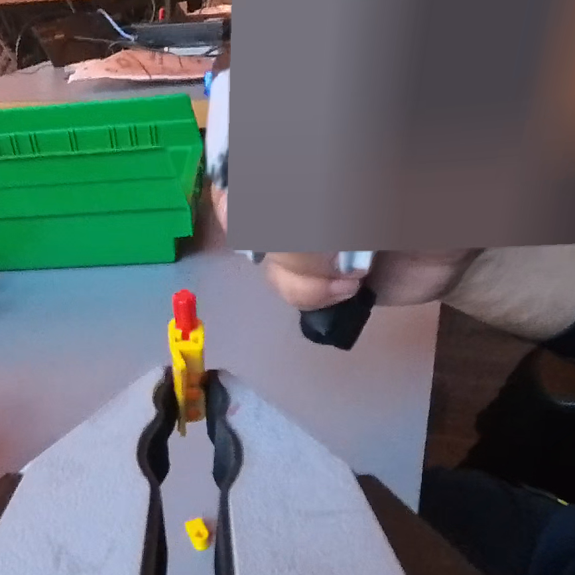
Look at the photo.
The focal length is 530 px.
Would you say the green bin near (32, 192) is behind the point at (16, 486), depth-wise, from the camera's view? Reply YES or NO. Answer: YES
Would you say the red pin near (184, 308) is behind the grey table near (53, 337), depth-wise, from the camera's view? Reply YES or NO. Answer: NO
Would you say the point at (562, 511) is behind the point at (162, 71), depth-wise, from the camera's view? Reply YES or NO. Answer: NO
